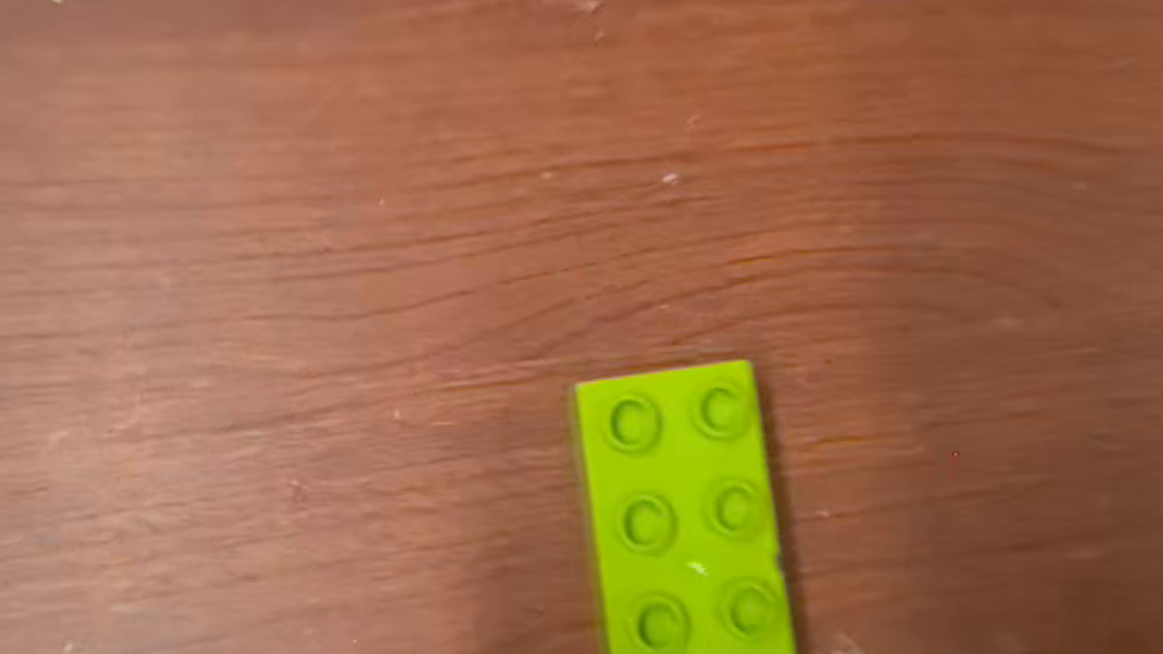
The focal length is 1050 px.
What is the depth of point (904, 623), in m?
0.203
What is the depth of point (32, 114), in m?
0.199
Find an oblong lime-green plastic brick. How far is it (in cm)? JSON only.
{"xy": [693, 570], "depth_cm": 19.4}
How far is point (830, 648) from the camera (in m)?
0.201
